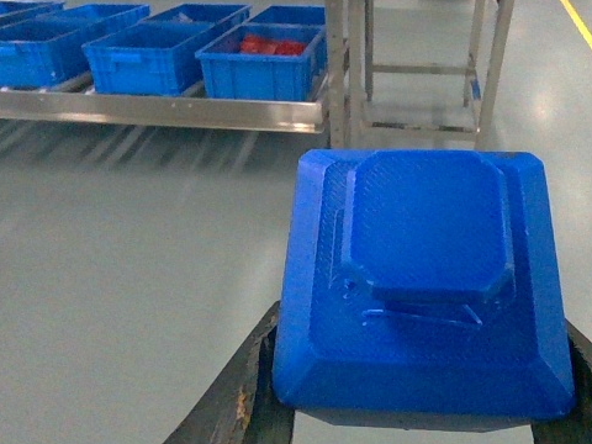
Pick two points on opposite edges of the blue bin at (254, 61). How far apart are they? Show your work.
Real span ≈ 40.2 cm
Opposite edges: (200, 59), (319, 64)
Apparent span = √((319 − 200)² + (64 − 59)²) = 119 px
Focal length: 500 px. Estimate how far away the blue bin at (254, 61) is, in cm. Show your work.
Depth = focal length × real span / apparent span = 500 × 40.2 / 119 = 168.9 cm
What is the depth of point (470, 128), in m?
1.852
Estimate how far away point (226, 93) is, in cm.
164.3
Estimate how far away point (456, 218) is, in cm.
7.4
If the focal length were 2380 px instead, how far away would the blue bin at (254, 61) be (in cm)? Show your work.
Depth = focal length × real span / apparent span = 2380 × 40.2 / 119 = 804.0 cm
